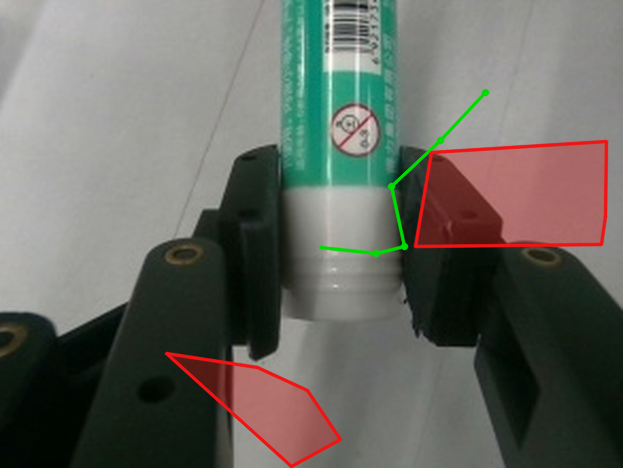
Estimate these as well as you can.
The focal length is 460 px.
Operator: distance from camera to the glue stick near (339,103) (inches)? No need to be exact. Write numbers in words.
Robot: three inches
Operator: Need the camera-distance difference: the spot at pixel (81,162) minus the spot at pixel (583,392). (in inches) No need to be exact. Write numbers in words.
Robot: four inches
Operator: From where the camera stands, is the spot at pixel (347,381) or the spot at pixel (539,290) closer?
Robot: the spot at pixel (539,290)
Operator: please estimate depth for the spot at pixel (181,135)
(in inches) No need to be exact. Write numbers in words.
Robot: six inches
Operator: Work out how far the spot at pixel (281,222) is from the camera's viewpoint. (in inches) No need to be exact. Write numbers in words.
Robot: three inches
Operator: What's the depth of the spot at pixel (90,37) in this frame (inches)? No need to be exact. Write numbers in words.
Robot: seven inches
